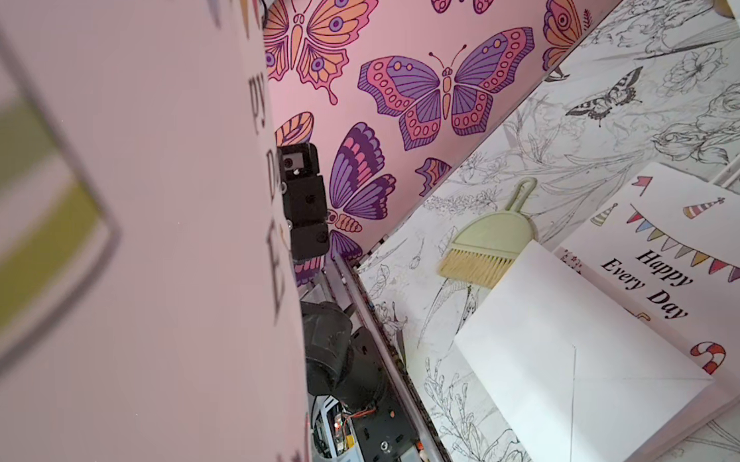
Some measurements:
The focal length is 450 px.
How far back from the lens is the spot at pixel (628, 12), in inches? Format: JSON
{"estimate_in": 28.4}
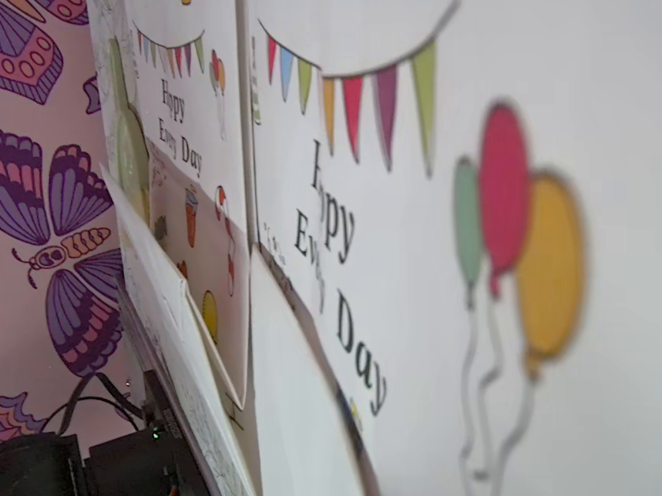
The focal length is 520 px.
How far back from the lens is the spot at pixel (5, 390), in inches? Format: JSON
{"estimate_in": 29.0}
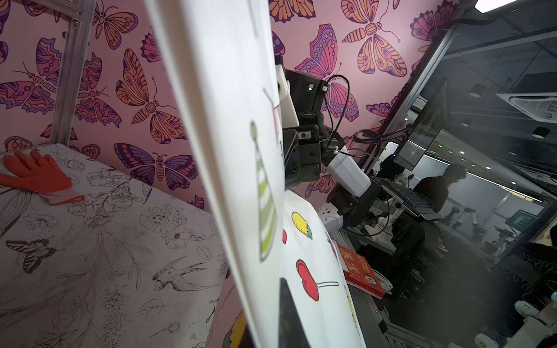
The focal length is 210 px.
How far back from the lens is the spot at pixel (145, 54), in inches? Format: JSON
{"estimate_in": 25.2}
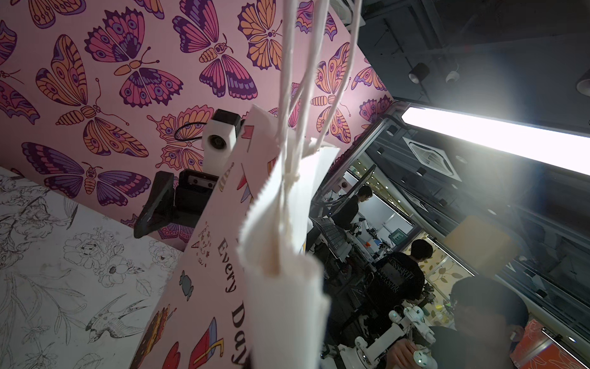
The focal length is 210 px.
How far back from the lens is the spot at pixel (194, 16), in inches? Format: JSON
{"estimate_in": 21.0}
